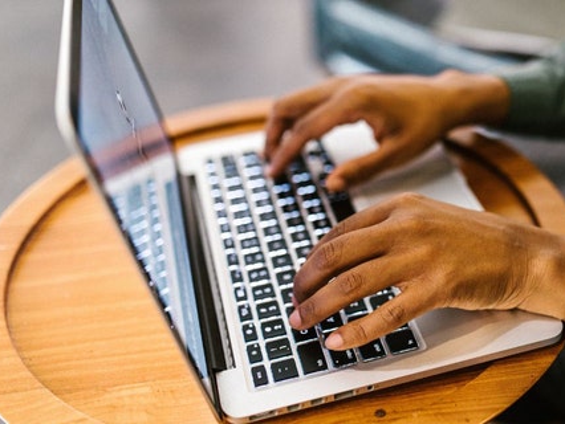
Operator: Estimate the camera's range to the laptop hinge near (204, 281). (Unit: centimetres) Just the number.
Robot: 95.1
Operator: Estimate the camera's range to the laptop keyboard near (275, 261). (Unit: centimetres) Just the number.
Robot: 97.0
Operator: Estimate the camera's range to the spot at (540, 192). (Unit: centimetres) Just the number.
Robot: 108.9
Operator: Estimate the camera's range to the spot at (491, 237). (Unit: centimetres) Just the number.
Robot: 89.9
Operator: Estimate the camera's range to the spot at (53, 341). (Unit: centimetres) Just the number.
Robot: 94.5
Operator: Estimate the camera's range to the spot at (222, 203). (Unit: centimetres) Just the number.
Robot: 104.7
